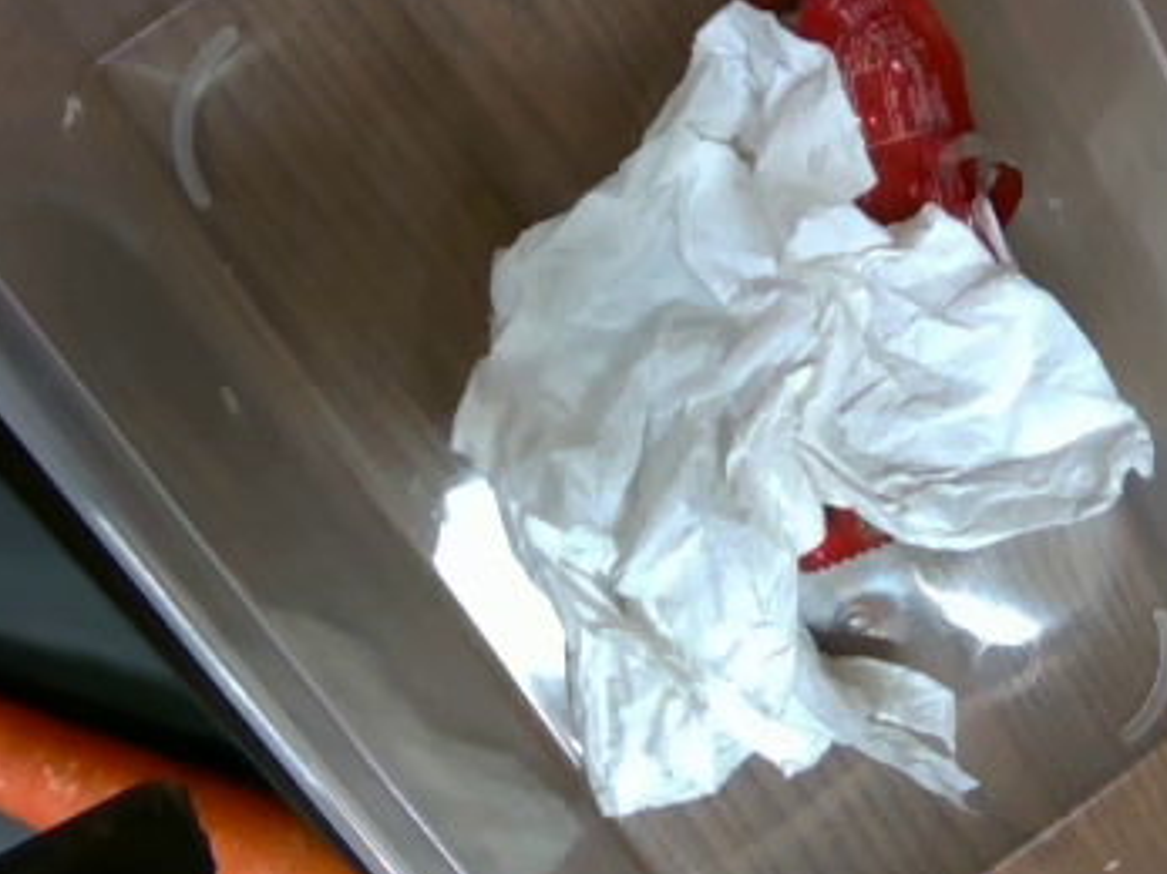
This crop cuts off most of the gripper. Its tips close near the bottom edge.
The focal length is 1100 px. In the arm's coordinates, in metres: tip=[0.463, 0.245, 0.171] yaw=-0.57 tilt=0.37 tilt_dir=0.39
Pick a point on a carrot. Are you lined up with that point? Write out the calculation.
Carrot: pixel (28, 761)
Where the gripper would land: (587, 518)
Gap right in the image ≈ -0.116 m
Gap up in the image ≈ -0.052 m
Image right, in the arm's axes = (cos(yaw), sin(yaw)) = (cos(-0.57), sin(-0.57)) = (0.842, -0.540)
Image up, in the arm's axes = (-sin(yaw), cos(yaw)) = (0.540, 0.842)
Move = gap right · image right + gap up · image up = -0.116 · (0.842, -0.540) + (-0.052) · (0.540, 0.842) = (-0.126, 0.019) m
New position = tip + move = (0.463, 0.245) + (-0.126, 0.019) = (0.337, 0.264) m
Length of the move = √((-0.126)² + 0.019²) = 0.127 m
Lined up (within 0.02 m)? 0.127 ≥ 0.02, so no
